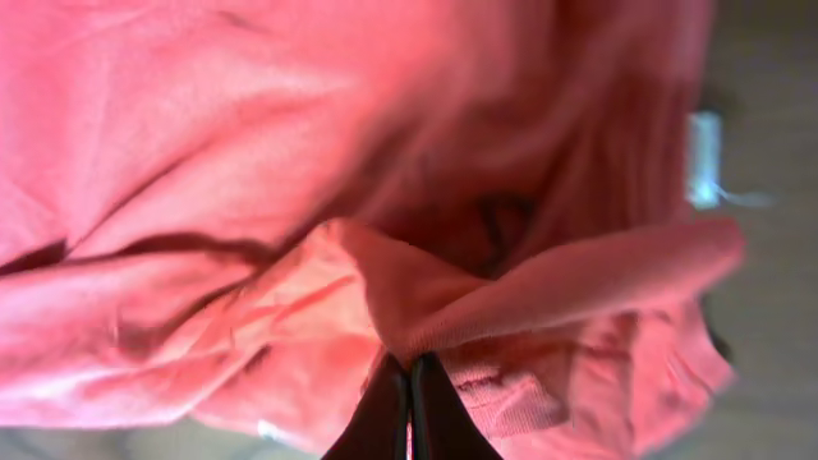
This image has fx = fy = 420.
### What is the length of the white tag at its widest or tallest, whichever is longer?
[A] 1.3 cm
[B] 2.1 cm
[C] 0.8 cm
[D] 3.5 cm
[D] 3.5 cm

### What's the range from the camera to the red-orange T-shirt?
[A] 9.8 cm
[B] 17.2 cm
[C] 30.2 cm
[B] 17.2 cm

